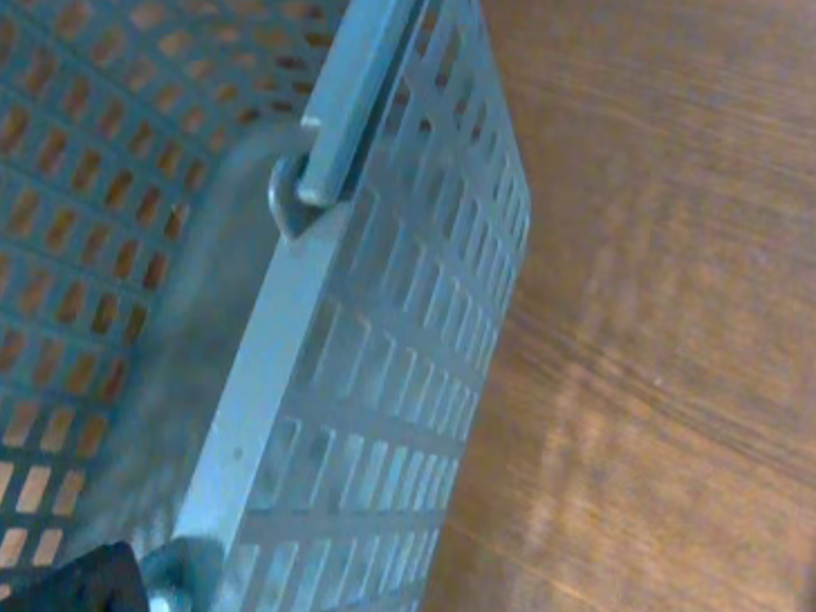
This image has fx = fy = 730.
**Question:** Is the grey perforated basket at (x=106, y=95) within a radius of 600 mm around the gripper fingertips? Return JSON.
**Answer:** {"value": true}

